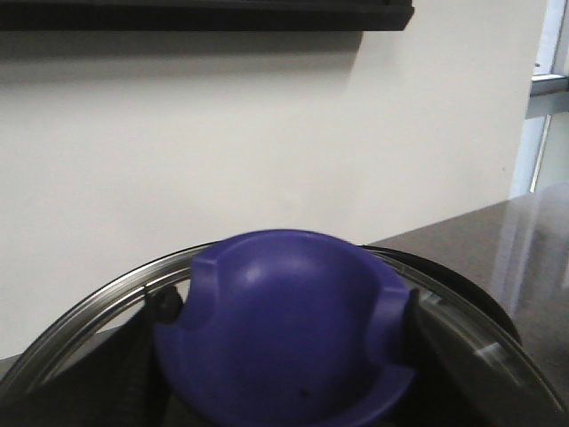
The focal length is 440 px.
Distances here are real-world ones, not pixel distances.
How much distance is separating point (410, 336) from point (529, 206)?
2.675ft

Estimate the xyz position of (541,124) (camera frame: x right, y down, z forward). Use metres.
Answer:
(0.881, -0.246, 1.519)

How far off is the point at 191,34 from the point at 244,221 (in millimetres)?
218

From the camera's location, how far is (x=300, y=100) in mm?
504

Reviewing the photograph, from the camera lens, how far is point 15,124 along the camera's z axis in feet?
1.19

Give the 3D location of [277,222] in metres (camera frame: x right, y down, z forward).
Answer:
(-0.009, 0.034, 0.553)

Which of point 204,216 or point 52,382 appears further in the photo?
point 204,216

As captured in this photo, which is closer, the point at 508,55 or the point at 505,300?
the point at 505,300

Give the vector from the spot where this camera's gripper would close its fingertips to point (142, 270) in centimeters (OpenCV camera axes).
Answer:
(-9.1, 1.5, 16.6)

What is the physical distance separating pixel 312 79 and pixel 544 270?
421mm

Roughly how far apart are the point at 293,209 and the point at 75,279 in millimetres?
259

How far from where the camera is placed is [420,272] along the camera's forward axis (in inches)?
13.09

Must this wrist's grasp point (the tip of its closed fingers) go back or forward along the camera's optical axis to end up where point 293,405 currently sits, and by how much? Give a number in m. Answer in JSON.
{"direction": "back", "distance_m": 0.021}

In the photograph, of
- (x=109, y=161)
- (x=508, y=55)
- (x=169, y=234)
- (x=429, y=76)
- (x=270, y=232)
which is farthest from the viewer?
(x=508, y=55)

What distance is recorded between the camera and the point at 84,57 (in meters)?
0.37

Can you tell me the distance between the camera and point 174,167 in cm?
45.2

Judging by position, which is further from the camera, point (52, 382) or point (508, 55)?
point (508, 55)

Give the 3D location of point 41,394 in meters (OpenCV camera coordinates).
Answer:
(-0.036, 0.029, 0.065)

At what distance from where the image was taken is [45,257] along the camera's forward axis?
0.42m

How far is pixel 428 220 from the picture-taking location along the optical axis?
2.370 feet

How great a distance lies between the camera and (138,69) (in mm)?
399

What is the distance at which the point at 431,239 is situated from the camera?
0.69 m

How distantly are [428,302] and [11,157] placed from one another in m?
0.38

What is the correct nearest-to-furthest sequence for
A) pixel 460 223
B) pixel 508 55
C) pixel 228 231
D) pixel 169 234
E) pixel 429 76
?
pixel 169 234
pixel 228 231
pixel 429 76
pixel 508 55
pixel 460 223

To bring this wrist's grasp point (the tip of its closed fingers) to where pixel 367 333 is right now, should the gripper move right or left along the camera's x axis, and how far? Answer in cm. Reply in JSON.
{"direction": "right", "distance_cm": 2.0}

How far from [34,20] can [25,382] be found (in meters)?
0.29

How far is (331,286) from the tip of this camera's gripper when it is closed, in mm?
15
